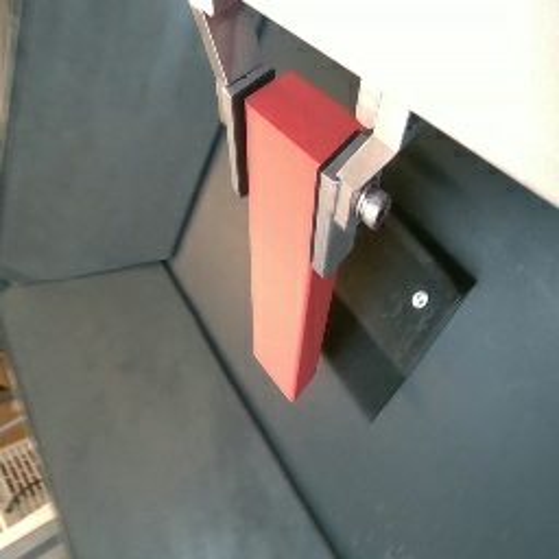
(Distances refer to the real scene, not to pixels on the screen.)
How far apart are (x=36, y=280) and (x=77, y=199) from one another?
12.1cm

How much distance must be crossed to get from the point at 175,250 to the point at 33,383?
20.7 cm

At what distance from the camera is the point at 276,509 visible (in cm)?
33.8

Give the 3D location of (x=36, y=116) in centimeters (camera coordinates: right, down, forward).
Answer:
(-26.5, -13.7, 37.8)

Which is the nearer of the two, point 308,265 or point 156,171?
point 308,265

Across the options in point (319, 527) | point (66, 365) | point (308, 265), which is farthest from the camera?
point (66, 365)

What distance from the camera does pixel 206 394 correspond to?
15.22 inches

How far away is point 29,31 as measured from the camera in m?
0.346

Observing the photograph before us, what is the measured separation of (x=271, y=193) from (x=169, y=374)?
1.003 ft

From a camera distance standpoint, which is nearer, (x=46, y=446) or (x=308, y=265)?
(x=308, y=265)

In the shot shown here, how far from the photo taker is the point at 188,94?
36.7 cm

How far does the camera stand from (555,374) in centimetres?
22.3

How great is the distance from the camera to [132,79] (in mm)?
360

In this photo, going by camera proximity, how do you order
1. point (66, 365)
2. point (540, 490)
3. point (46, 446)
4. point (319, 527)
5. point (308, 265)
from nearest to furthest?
point (308, 265) → point (540, 490) → point (319, 527) → point (46, 446) → point (66, 365)

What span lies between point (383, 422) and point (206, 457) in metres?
0.186

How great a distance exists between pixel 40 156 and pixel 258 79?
1.244ft

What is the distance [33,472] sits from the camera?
3.489 feet

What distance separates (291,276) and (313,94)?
6.1 centimetres

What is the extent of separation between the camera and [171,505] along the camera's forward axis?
346mm

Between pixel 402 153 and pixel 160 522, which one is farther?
pixel 160 522

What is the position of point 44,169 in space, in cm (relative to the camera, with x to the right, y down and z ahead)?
(-27.1, -9.8, 40.1)

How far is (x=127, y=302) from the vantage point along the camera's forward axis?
44.0 cm

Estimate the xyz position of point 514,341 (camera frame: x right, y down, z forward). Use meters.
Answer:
(0.168, 0.033, 0.235)
